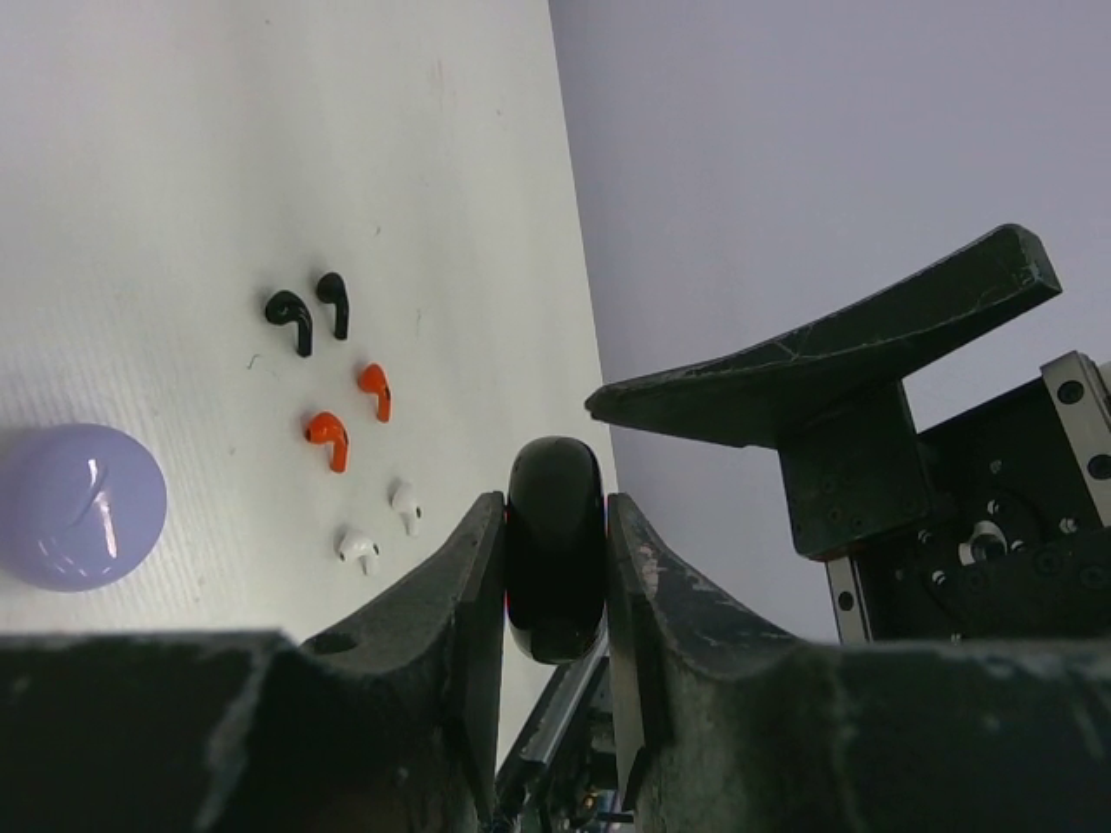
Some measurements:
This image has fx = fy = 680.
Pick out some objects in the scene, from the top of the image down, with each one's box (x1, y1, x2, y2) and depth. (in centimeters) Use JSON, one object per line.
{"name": "black earbud", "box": [316, 272, 349, 340], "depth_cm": 31.9}
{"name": "black earbud", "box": [264, 290, 312, 357], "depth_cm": 29.1}
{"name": "orange earbud", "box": [358, 363, 392, 423], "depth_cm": 34.7}
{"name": "orange earbud", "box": [306, 411, 349, 474], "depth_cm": 30.7}
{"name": "purple ball", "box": [0, 423, 167, 592], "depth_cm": 19.0}
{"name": "white earbud", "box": [391, 481, 422, 538], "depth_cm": 37.2}
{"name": "white earbud", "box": [337, 528, 380, 576], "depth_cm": 32.4}

